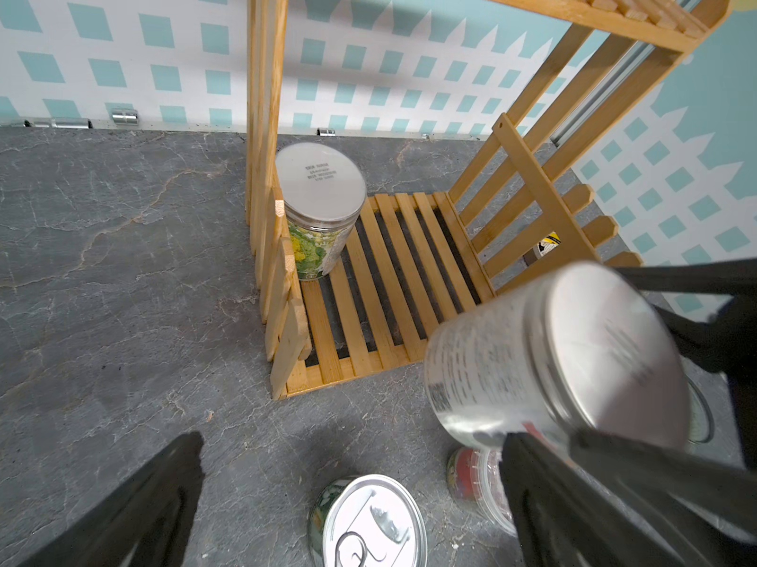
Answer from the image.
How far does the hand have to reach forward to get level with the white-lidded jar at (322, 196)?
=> 202 mm
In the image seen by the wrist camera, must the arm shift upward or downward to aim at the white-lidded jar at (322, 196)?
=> up
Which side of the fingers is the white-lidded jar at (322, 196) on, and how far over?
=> left by 21 mm
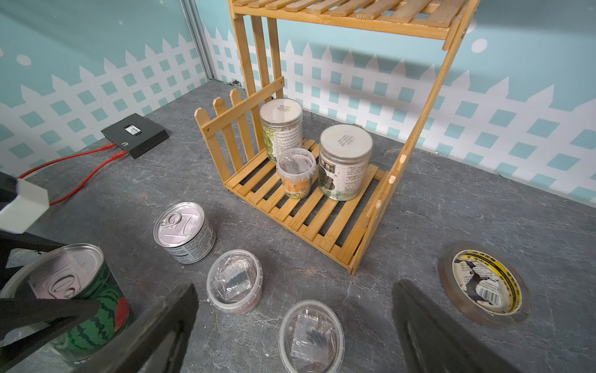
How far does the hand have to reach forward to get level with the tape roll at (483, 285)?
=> 137 mm
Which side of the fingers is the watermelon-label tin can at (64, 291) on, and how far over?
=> left by 229 mm
